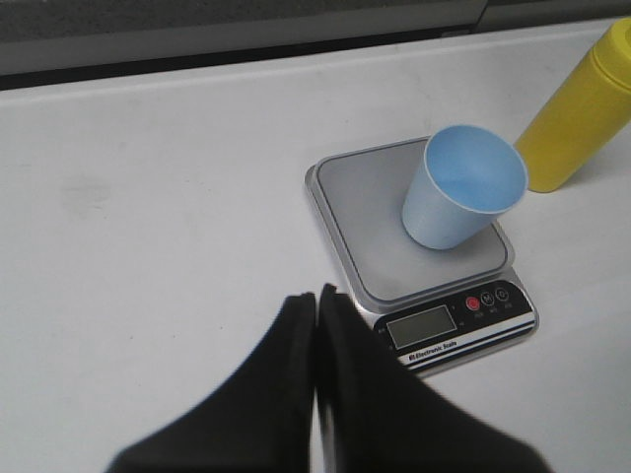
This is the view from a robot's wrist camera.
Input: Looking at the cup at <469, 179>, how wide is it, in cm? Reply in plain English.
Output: The true width of the cup at <469, 179> is 7 centimetres.
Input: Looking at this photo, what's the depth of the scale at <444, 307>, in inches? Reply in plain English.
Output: The scale at <444, 307> appears at a camera distance of 15 inches.
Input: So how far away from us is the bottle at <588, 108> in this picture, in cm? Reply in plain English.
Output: In camera coordinates, the bottle at <588, 108> has a depth of 40 centimetres.
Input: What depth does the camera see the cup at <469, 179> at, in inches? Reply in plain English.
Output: The depth of the cup at <469, 179> is 15 inches.
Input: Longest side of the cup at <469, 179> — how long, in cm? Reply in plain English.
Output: The actual length of the cup at <469, 179> is close to 10 centimetres.
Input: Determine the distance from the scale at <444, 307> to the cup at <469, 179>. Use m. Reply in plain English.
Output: The distance from the scale at <444, 307> to the cup at <469, 179> is 0.10 metres.
